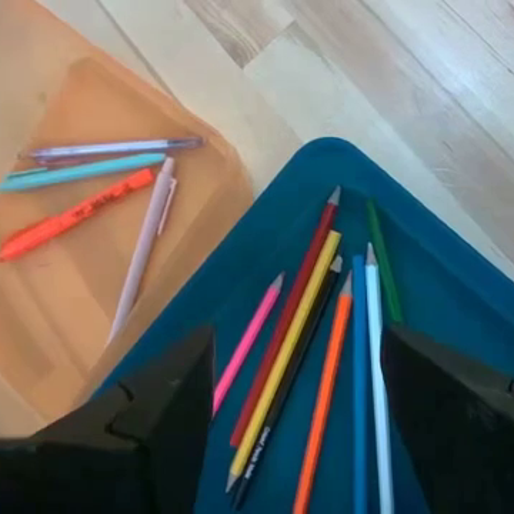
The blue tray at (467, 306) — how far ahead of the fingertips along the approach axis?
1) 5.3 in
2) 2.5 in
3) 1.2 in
1)
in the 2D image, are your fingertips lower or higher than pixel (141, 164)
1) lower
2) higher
1)
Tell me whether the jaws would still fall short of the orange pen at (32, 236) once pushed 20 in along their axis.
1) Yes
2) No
2)
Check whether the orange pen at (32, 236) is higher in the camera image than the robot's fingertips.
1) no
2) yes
2)
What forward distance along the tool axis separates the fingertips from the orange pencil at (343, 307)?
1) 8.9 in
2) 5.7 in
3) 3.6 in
2)
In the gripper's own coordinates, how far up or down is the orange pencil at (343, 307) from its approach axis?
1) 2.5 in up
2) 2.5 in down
2)
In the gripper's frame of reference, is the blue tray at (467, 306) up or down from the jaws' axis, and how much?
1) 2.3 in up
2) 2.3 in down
2)
